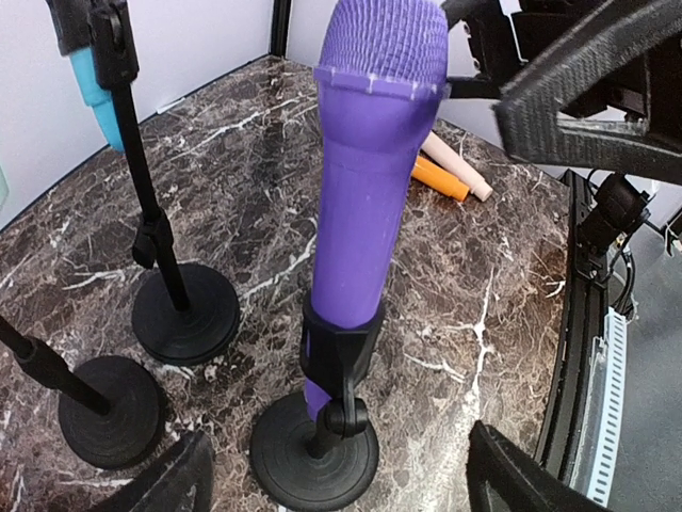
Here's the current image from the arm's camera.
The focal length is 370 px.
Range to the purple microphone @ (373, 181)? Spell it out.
Thirteen centimetres.

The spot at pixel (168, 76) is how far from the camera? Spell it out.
Fifty-six centimetres.

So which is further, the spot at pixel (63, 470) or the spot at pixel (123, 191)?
The spot at pixel (123, 191).

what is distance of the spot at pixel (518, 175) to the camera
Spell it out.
Fifty-nine centimetres.

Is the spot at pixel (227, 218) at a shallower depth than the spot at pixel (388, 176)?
No.

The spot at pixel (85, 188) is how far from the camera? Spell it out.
Forty-three centimetres.

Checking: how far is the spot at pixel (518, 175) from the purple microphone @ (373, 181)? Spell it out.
Fifty-eight centimetres.

